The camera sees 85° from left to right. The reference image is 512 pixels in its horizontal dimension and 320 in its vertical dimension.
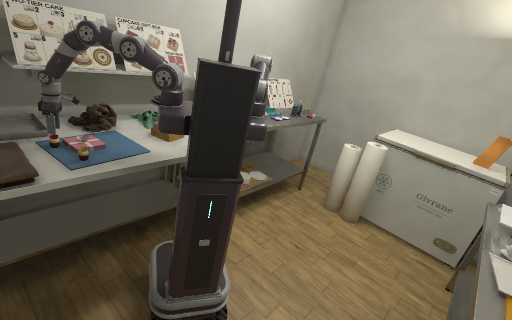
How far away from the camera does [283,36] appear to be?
273.4 cm

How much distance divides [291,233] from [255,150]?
1.127 meters

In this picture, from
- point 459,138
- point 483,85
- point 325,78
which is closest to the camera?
point 483,85

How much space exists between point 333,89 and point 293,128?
702 millimetres

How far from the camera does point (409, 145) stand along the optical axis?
2473 mm

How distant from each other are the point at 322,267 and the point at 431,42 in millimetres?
2456

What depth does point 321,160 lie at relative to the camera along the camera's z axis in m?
3.833

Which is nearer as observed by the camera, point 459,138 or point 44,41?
point 44,41

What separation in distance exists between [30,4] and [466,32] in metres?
3.317

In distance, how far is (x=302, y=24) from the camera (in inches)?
113.18

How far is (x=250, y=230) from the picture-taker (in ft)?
7.587

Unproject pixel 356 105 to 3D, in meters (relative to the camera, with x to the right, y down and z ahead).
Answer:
(1.222, -0.663, 3.394)

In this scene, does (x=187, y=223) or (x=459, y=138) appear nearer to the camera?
(x=187, y=223)

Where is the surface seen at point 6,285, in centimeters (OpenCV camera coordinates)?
(-131.2, 66.0, 146.8)

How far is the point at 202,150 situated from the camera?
103.9 cm

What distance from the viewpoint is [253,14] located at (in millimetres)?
2341

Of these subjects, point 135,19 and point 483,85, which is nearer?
point 135,19

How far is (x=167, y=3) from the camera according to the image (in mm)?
1782

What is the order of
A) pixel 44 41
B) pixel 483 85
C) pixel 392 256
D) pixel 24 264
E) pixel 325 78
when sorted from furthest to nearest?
1. pixel 325 78
2. pixel 483 85
3. pixel 392 256
4. pixel 24 264
5. pixel 44 41

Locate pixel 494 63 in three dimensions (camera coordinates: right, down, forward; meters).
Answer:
(2.155, -0.872, 2.522)

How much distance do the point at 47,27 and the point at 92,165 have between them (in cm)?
70.7

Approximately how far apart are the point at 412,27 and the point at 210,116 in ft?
9.401

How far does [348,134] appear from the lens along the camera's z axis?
3521 millimetres
